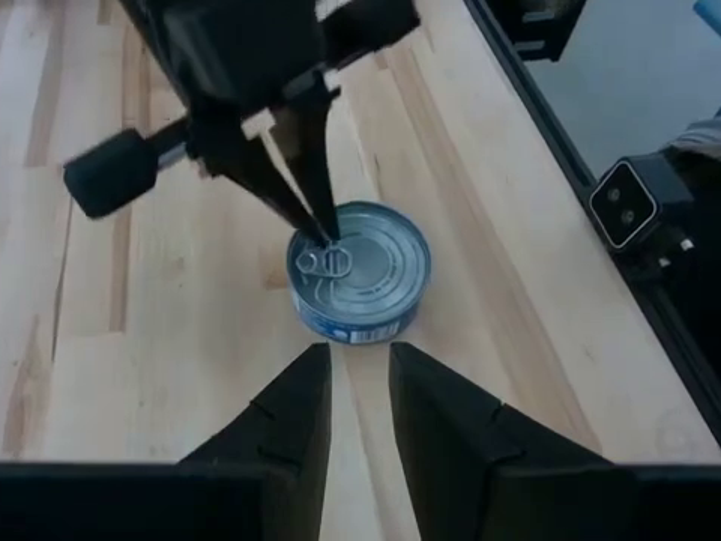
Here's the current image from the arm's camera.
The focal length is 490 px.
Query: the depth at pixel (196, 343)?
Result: 28.8 centimetres
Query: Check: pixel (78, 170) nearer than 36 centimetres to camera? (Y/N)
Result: Y
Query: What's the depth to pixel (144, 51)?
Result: 43.5 centimetres
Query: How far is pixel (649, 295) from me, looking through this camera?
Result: 31.9 centimetres
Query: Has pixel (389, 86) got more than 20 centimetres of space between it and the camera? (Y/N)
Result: Y
